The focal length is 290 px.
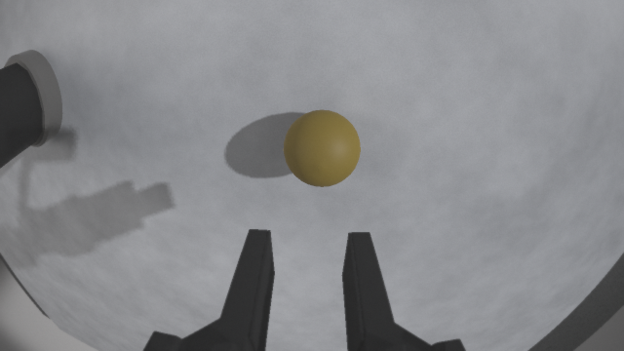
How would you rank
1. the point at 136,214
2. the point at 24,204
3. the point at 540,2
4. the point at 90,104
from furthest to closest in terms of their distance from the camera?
the point at 24,204
the point at 136,214
the point at 90,104
the point at 540,2

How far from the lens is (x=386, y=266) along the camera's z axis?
237 mm

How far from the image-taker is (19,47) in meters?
0.144

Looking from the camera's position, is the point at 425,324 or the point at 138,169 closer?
the point at 138,169

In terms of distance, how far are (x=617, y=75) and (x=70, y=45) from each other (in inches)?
16.96

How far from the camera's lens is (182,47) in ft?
0.500

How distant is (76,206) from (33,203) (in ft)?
0.355

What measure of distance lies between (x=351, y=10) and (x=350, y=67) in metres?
0.033

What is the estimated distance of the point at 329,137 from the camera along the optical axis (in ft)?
0.453

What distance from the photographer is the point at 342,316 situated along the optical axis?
0.935 feet

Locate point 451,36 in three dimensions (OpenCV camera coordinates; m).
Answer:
(0.080, -0.080, 0.138)

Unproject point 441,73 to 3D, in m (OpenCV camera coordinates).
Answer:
(0.076, -0.060, 0.151)

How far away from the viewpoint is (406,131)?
172 millimetres

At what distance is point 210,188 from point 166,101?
0.072m

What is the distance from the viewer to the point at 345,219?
0.696ft

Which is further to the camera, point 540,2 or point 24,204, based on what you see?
point 24,204

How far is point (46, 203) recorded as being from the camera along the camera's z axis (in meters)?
0.242

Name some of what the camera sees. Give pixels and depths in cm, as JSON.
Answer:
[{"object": "ball", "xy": [322, 148], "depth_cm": 13.8}]
